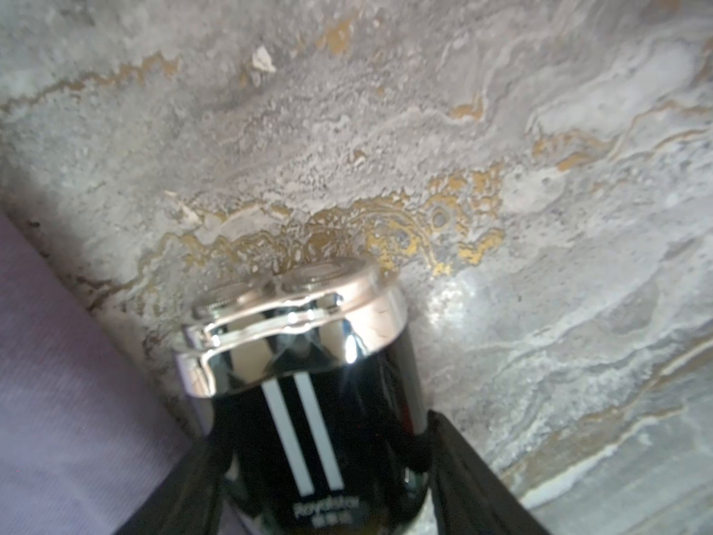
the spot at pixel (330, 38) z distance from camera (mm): 78
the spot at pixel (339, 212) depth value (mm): 87
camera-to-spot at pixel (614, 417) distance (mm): 106
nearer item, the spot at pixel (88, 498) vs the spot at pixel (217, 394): spot at pixel (217, 394)
